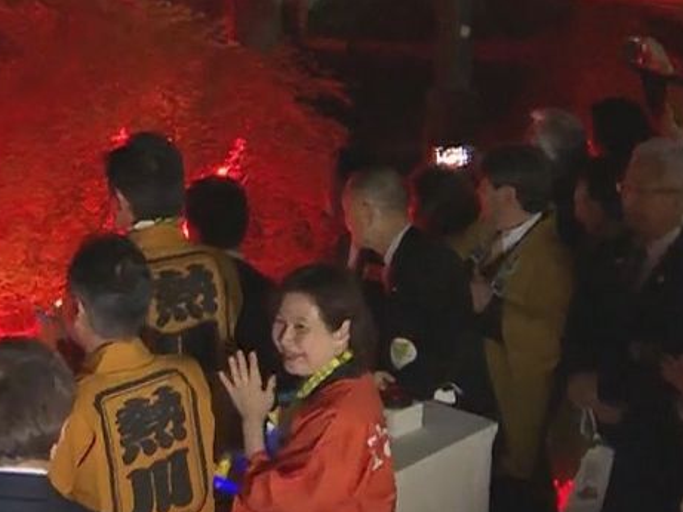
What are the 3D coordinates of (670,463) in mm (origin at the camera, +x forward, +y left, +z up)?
(4432, -955, -608)

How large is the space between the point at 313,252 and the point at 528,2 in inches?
572

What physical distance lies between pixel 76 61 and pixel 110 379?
55.7 ft

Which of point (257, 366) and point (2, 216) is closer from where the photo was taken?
point (257, 366)

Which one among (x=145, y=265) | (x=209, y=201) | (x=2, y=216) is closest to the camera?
(x=145, y=265)

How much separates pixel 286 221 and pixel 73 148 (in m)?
3.16

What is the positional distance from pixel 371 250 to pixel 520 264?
573 millimetres

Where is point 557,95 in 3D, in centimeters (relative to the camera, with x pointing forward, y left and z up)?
(2846, -413, 311)

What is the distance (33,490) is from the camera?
8.68 feet

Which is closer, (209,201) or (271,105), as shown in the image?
(209,201)

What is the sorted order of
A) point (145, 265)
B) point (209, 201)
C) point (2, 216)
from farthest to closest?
point (2, 216)
point (209, 201)
point (145, 265)

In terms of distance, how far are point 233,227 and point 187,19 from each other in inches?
667

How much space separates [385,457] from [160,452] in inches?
20.5

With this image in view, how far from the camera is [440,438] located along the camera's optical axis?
3923 mm

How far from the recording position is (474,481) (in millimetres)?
4111

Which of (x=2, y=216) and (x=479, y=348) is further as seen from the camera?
(x=2, y=216)

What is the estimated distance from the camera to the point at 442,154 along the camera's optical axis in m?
7.46

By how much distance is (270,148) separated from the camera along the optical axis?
20.7m

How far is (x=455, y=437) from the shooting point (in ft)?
13.0

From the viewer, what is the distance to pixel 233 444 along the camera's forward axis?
3.99m

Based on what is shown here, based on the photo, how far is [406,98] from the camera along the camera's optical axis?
30435mm

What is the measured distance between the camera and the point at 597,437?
15.3 feet

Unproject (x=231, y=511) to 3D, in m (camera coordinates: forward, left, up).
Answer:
(3.50, 0.27, -0.61)
